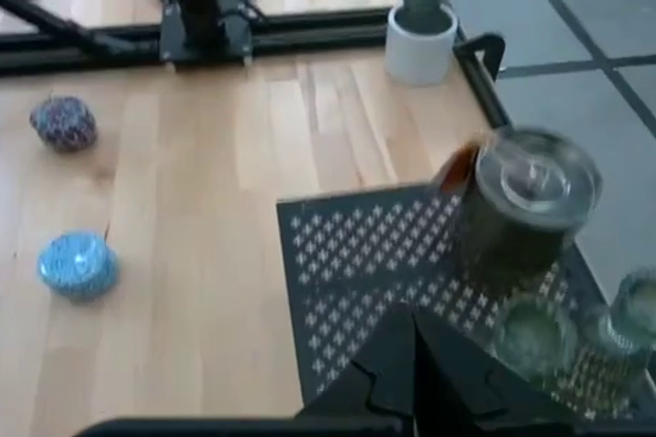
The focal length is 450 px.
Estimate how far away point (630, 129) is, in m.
1.865
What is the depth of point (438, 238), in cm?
34.5
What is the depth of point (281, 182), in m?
0.539
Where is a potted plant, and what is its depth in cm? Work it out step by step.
Location: (423, 25)
Edge pixels: (387, 42), (452, 42)
Size in the image = 452 - 387 = 65 px
Actual size ≈ 8.9 cm
Distance from the camera = focal length * actual size / size in the image = 450 * 8.9 / 65 = 61.6 cm
